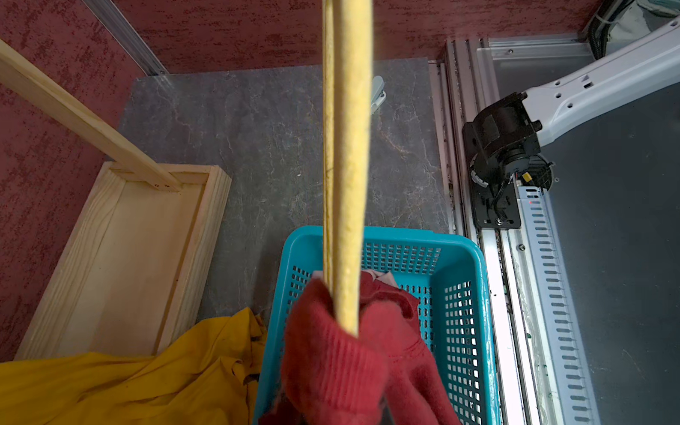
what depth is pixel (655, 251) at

~43.7 centimeters

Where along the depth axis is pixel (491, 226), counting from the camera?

~47.2 centimeters

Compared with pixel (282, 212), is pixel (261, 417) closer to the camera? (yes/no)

Yes

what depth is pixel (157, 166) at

~50.6 centimeters

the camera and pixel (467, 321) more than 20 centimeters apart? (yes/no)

Yes

